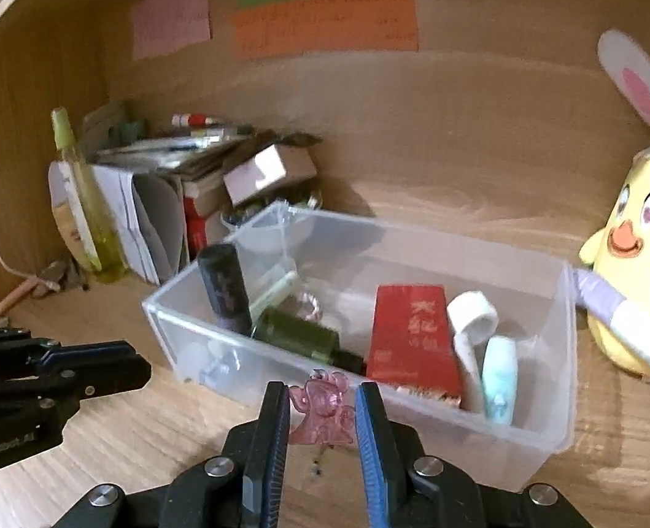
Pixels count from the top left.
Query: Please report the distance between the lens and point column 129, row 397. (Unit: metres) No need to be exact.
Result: Roughly 0.26 m from the viewpoint.
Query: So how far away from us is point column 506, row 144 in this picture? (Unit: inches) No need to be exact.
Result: The depth is 13 in.
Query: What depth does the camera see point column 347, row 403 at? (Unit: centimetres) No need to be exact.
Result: I'd estimate 12 cm.
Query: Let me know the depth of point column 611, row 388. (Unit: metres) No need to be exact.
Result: Maybe 0.22 m.
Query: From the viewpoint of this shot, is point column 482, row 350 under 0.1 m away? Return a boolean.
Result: False
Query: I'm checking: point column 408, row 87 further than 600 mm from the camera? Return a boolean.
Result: False
